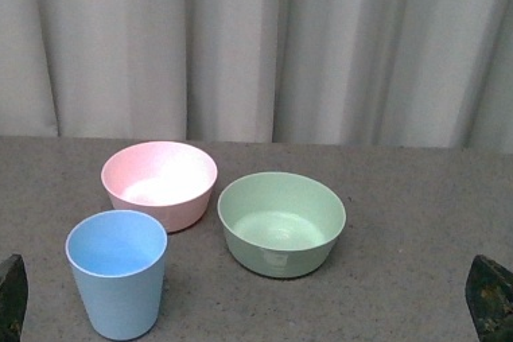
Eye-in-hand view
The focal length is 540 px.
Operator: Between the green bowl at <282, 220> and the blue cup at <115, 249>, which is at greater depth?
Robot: The green bowl.
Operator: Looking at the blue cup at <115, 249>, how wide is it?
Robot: About 6.5 centimetres.
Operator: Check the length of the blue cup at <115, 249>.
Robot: About 10.1 centimetres.
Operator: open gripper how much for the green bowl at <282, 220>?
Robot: About 11.4 centimetres.
